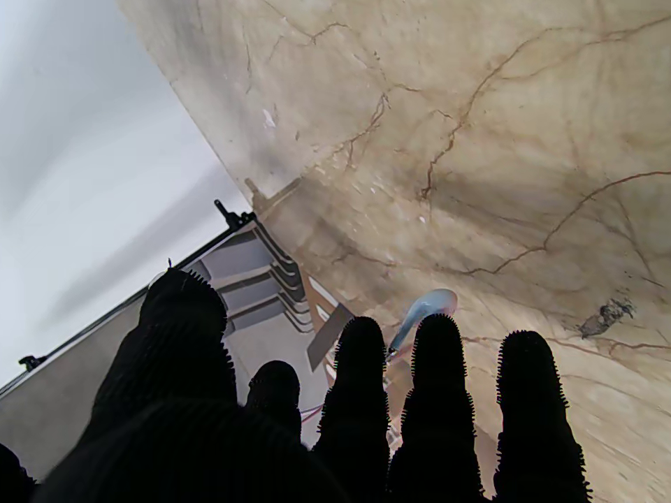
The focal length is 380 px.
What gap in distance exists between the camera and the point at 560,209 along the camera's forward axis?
14.6 centimetres

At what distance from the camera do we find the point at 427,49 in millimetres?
152

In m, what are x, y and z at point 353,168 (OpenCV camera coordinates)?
(0.013, -0.061, 0.282)

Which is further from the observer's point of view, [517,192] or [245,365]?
[245,365]

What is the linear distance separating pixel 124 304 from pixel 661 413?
0.997m

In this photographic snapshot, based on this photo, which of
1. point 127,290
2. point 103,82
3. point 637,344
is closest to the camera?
point 637,344

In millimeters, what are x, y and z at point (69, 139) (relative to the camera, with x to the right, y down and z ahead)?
(-886, -373, 1314)

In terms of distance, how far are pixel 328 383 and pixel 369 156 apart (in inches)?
19.10

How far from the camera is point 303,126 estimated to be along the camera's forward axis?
12.32 inches

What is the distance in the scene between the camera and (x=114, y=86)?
131.2cm

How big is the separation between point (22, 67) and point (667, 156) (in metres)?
1.588

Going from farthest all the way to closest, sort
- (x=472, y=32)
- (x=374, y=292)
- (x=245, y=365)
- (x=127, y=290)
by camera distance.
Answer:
(x=127, y=290)
(x=245, y=365)
(x=374, y=292)
(x=472, y=32)

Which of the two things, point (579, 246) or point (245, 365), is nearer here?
point (579, 246)

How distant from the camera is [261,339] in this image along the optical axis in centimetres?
78.9

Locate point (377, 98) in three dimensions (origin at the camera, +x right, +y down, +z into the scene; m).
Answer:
(0.022, -0.080, 0.202)

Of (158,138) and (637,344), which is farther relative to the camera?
(158,138)

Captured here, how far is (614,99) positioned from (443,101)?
0.069 meters

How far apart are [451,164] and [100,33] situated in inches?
57.73

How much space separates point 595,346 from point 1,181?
1650mm

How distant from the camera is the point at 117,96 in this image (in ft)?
4.358

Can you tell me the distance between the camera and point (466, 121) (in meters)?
0.159

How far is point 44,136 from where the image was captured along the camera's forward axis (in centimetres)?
128.0

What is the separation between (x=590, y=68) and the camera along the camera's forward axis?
0.106 meters
